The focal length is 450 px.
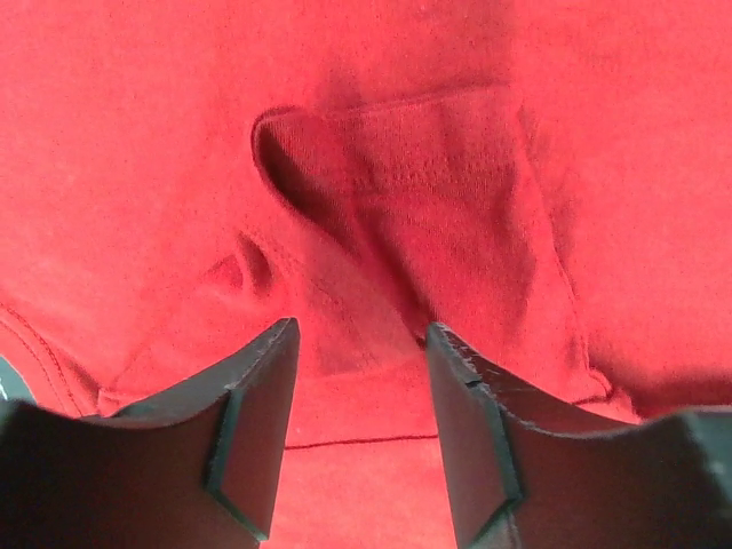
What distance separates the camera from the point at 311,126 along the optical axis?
0.15 metres

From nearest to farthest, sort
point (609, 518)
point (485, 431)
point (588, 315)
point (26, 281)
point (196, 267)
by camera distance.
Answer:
point (609, 518)
point (485, 431)
point (588, 315)
point (196, 267)
point (26, 281)

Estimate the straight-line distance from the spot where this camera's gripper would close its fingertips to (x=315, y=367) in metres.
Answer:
0.04

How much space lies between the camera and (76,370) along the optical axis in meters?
0.21

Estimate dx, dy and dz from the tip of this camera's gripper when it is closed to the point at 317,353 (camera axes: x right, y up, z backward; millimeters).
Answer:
(-17, -10, -22)

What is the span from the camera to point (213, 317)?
18.4cm

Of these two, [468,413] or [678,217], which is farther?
[678,217]

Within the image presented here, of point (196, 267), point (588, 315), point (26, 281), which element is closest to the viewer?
point (588, 315)

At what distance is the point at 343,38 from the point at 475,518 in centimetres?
13.6

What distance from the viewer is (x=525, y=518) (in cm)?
6.2

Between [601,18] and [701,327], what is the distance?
0.333 ft

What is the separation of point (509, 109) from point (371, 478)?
0.16 m

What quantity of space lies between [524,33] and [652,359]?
114 mm

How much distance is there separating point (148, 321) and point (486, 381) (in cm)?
15.6

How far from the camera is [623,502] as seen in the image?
41mm

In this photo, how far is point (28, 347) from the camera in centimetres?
21.3

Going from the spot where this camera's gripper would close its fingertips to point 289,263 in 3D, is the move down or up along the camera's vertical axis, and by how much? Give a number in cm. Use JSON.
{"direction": "up", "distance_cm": 2.5}

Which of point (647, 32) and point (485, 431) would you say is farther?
point (647, 32)

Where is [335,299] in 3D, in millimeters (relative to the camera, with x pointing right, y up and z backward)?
(-12, -7, -162)

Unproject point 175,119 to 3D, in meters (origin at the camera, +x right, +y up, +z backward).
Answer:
(-0.071, 0.058, -0.163)

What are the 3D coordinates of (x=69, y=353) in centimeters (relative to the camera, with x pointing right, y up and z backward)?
(-14.2, -3.6, -21.0)

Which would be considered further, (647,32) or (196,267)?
(196,267)

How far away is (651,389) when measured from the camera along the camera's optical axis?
0.15 m

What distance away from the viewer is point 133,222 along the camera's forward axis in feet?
0.59

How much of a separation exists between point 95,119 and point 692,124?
20.5 centimetres

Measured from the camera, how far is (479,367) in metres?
0.10

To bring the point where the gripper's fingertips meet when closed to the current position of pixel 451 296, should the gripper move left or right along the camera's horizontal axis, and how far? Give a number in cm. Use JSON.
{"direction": "right", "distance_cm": 3.1}
